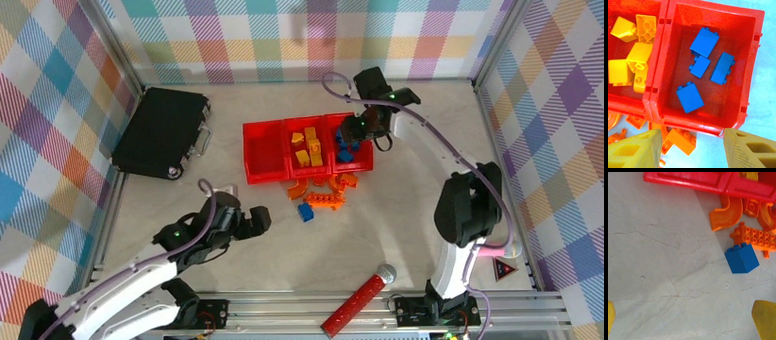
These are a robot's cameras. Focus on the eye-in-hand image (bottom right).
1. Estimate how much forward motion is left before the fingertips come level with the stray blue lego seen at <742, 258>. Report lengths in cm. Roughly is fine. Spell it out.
Eleven centimetres
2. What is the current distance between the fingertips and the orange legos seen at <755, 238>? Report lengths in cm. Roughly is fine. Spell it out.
Twenty centimetres
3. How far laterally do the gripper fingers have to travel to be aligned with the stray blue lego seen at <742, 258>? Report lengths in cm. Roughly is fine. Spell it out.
Right: nine centimetres
